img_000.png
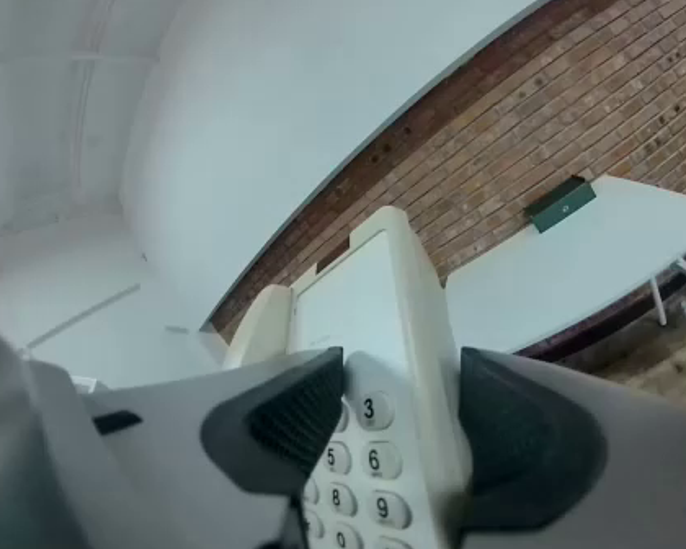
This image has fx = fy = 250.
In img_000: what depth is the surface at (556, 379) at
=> 2.4 in
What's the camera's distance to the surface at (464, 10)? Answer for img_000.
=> 18.4 in
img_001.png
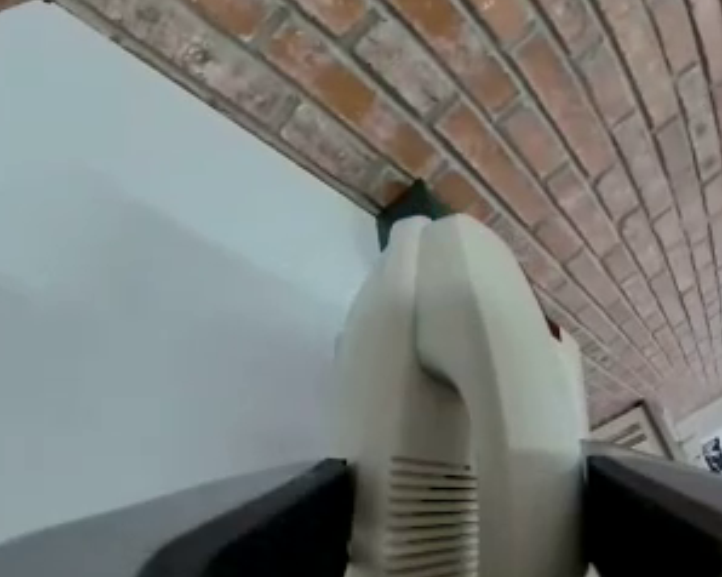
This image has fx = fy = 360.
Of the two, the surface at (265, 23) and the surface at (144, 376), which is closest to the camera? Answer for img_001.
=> the surface at (144, 376)
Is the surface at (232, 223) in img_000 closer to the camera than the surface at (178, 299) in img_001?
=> no
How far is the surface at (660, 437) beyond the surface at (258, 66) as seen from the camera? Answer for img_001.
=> 31.8 in
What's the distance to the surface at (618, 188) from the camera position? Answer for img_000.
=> 17.8 in
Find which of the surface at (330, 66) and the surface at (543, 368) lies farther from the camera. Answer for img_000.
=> the surface at (330, 66)
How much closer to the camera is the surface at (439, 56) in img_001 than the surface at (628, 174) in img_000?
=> 6.7 in
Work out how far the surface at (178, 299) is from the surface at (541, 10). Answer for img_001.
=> 16.5 in
